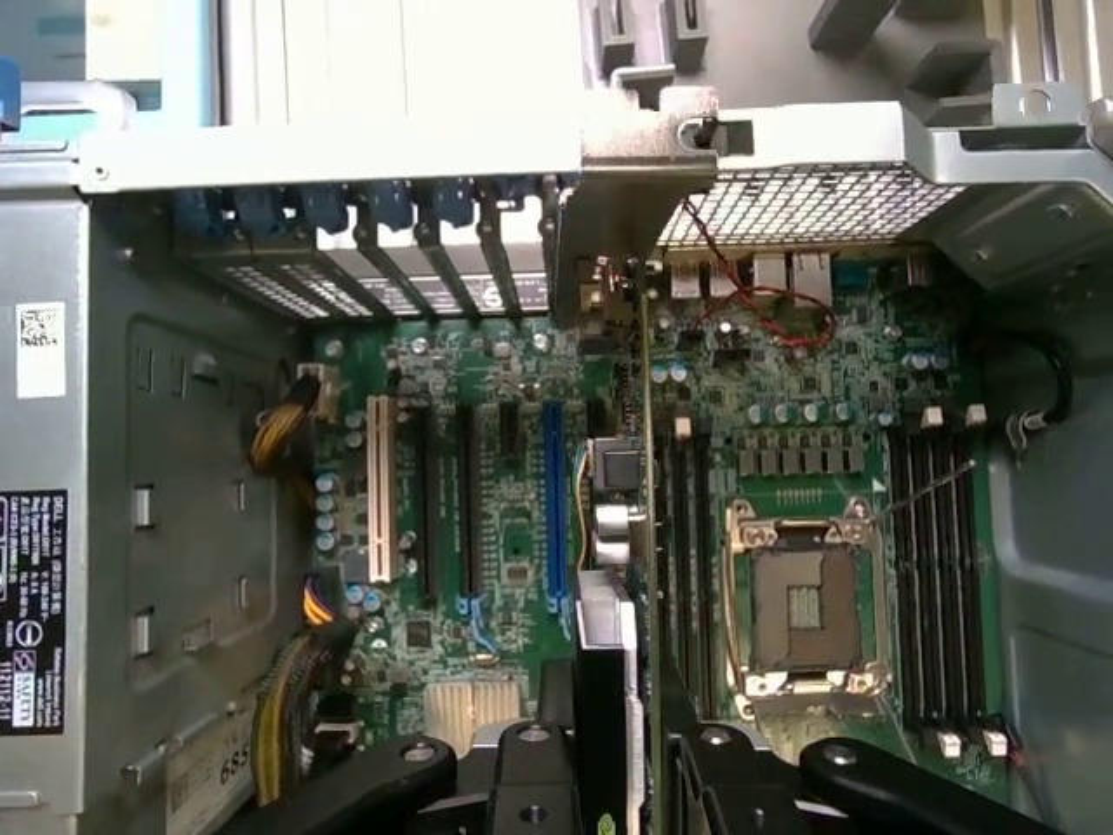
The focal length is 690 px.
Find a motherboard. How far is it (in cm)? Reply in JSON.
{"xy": [818, 503], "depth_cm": 32.4}
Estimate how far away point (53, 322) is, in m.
0.185
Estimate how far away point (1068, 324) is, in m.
0.269
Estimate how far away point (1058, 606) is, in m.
0.283
